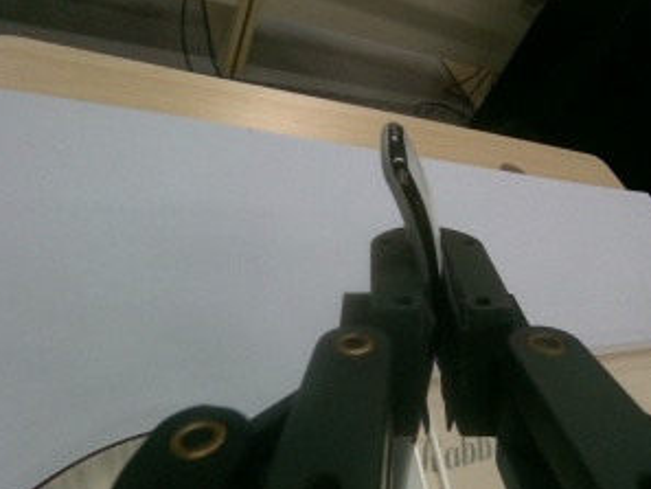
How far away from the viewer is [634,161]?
1239 mm

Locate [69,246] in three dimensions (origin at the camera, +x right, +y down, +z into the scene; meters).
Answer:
(-0.148, 0.001, 0.294)

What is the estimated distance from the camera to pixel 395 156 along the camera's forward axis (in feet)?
0.29

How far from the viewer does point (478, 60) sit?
1873 millimetres

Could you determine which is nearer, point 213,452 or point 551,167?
point 213,452

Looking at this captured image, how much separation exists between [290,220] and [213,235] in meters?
0.06

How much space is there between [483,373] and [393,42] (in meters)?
1.81

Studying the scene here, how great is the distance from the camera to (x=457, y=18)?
66.28 inches

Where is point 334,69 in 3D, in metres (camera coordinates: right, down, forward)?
(0.039, -0.710, 1.921)

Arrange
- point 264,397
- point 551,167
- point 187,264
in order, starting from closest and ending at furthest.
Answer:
point 264,397 < point 187,264 < point 551,167

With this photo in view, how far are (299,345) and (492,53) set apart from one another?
1.90m

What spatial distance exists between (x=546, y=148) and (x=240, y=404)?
2.012 feet

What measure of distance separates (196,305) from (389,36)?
1615 millimetres

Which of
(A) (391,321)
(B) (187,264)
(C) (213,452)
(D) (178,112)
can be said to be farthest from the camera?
(D) (178,112)

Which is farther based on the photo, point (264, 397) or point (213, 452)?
point (264, 397)

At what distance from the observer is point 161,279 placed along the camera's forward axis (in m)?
0.30

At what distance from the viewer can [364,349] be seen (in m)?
0.07

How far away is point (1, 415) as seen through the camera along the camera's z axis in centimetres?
23.1

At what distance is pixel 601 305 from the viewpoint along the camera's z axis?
0.45 m

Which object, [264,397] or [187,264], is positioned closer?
[264,397]

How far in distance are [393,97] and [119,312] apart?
6.430 ft

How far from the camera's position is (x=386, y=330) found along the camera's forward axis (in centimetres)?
7.8

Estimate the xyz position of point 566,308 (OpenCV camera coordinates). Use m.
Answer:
(0.227, 0.060, 0.425)
